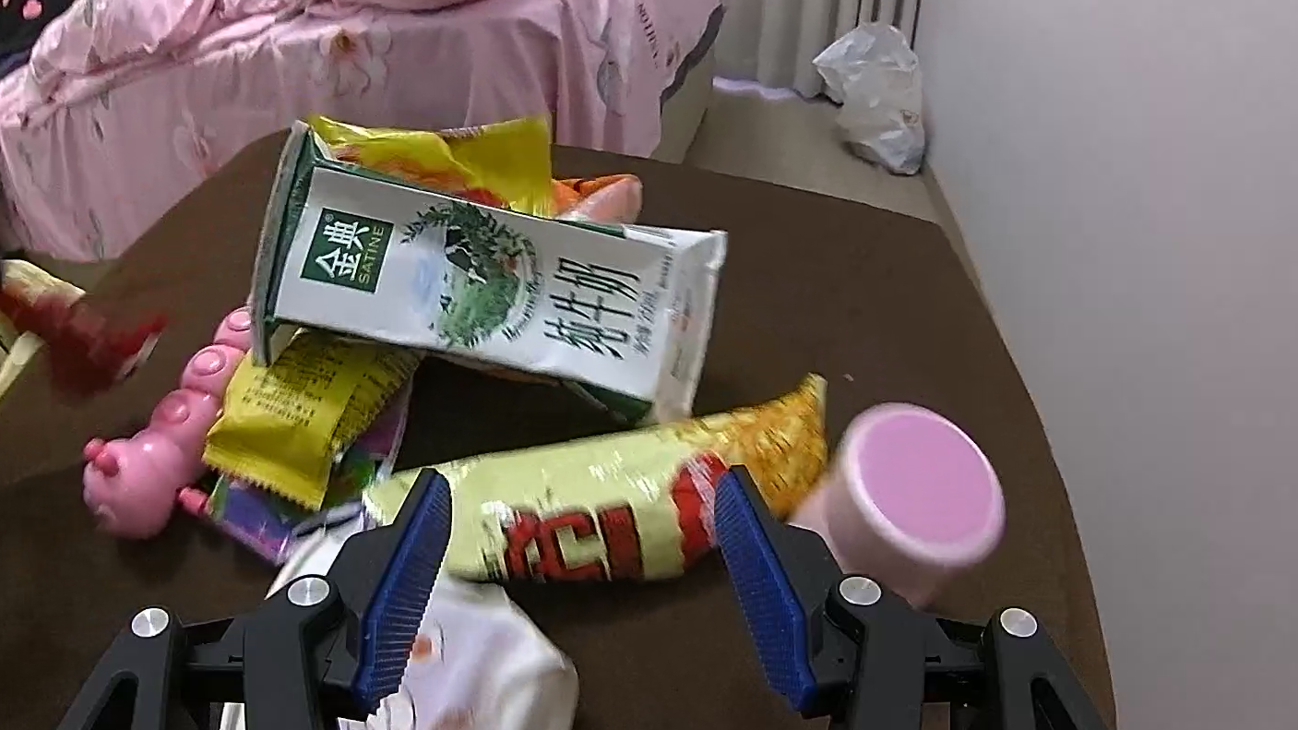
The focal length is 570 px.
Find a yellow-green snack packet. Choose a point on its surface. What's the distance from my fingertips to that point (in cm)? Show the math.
Where the fingertips would meet: at (586, 494), depth: about 12.9 cm
Yellow-green snack packet: at (628, 503), depth: about 15.7 cm
Ahead = object depth - fingertip depth = 15.7 - 12.9 = 2.8 cm
Right of the fingertips: about 1.2 cm
Down from the fingertips: about 1.1 cm
Total distance = sqrt(ahead^2 + right^2 + down^2) = sqrt(2.8^2 + 1.2^2 + 1.1^2) = 3.2 cm
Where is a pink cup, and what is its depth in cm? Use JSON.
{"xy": [914, 494], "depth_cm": 12.0}
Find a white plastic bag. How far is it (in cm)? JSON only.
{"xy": [877, 97], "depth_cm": 140.1}
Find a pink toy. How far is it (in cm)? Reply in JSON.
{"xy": [158, 448], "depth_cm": 15.7}
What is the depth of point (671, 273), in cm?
19.4
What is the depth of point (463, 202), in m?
0.189
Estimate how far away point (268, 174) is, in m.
0.355
